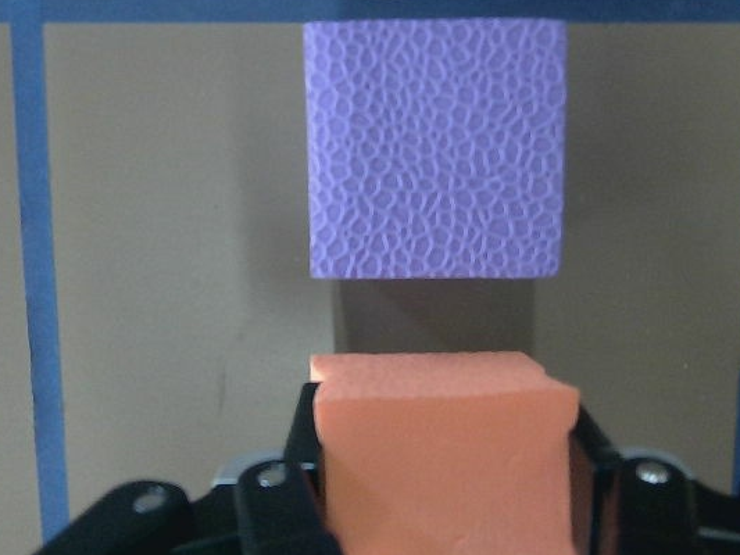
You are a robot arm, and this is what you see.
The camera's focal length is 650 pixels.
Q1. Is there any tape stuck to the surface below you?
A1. Yes, there is tape on the surface.

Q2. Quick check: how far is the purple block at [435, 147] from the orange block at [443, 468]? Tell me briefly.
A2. ~7.3 centimeters

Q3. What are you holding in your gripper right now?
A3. An orange foam-like block.

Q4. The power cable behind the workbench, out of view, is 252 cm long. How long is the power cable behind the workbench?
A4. The power cable is 252 cm long.

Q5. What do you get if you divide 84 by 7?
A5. Twelve.

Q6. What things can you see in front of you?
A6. I can see a purple textured block, an orange block, blue tape on a greyish-brown surface, and black gripper fingers.

